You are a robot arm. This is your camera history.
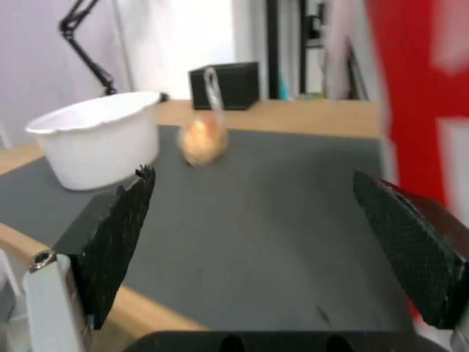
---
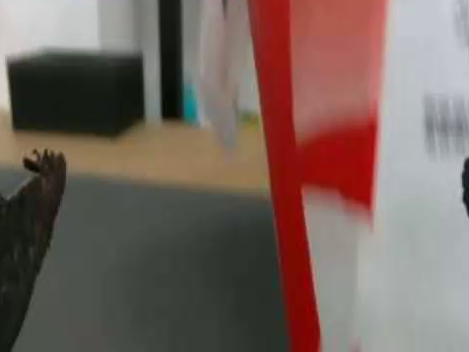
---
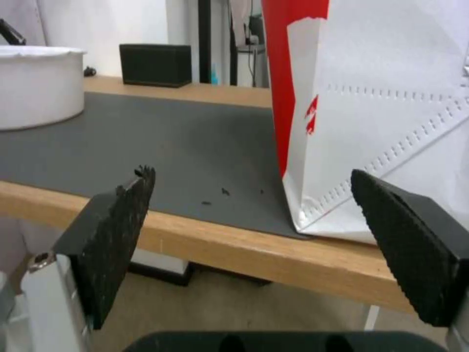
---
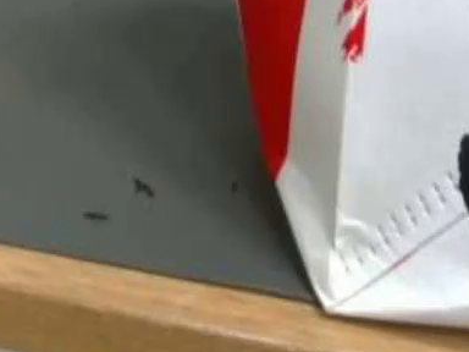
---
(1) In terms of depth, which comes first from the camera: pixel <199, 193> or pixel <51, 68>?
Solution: pixel <199, 193>
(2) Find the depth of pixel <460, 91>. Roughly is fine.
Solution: about 8 in
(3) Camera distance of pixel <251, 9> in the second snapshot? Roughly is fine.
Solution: about 9 in
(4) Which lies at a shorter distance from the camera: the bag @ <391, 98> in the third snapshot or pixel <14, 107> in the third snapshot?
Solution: the bag @ <391, 98> in the third snapshot
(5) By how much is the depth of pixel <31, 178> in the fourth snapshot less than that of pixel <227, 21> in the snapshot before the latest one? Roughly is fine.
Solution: 46 in
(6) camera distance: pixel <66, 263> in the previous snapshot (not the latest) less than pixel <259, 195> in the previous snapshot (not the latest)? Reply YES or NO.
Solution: YES
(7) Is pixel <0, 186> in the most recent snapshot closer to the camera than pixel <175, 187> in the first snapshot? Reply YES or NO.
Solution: YES
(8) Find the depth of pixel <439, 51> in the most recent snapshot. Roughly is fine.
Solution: about 8 in
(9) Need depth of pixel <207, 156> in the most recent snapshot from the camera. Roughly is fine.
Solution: about 12 in
